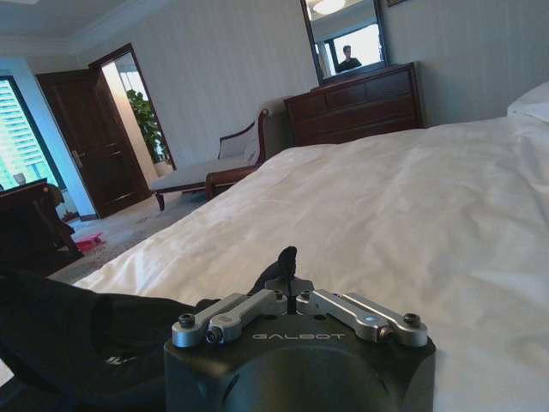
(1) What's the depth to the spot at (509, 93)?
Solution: Around 2759 mm
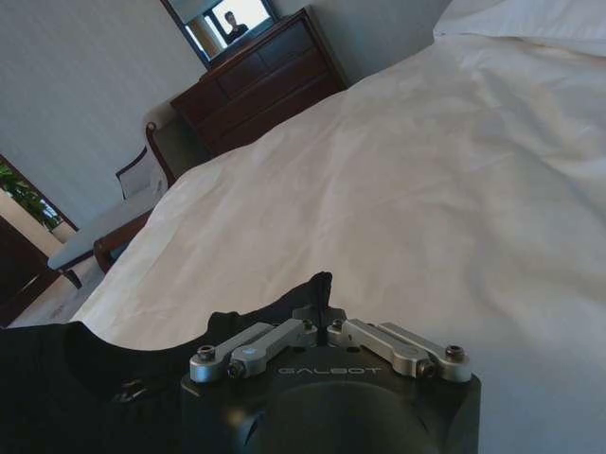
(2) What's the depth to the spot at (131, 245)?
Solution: Around 1013 mm
